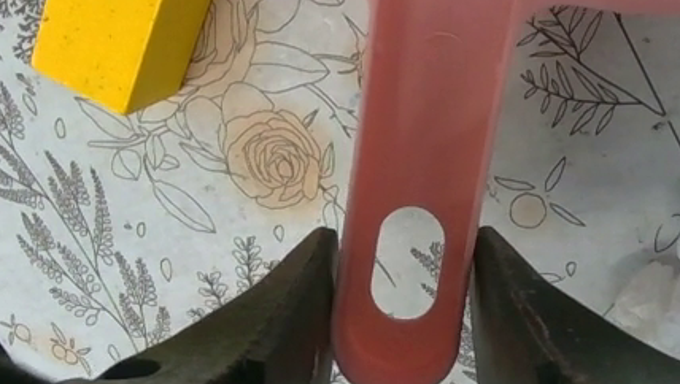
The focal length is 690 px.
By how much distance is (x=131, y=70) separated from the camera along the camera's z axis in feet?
0.497

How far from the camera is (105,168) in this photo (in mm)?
193

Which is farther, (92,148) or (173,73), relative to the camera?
(92,148)

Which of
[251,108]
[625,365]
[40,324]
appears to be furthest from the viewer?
[40,324]

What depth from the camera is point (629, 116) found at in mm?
151

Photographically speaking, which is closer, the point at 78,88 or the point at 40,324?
the point at 78,88

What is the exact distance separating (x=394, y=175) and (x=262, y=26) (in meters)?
0.060

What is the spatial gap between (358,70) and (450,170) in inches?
1.88

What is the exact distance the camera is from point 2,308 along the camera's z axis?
221 mm

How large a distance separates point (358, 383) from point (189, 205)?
0.077 meters

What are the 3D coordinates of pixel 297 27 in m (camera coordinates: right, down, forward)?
(-0.010, -0.039, 0.164)

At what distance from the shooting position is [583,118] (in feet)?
0.504

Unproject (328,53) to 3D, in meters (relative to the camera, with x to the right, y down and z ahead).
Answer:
(-0.002, -0.033, 0.165)

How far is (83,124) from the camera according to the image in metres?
0.190

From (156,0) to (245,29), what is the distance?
0.092ft

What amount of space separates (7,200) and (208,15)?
8.6 cm

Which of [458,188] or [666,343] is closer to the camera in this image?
[458,188]

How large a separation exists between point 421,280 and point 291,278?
7.4 centimetres

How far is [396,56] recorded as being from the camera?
0.397ft

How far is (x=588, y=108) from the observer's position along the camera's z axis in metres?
0.152

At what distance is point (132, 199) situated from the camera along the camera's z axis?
7.66 inches

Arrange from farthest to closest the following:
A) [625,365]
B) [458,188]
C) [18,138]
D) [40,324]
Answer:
1. [40,324]
2. [18,138]
3. [458,188]
4. [625,365]

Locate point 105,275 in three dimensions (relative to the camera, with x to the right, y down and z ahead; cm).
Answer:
(-6.7, 2.4, 20.6)
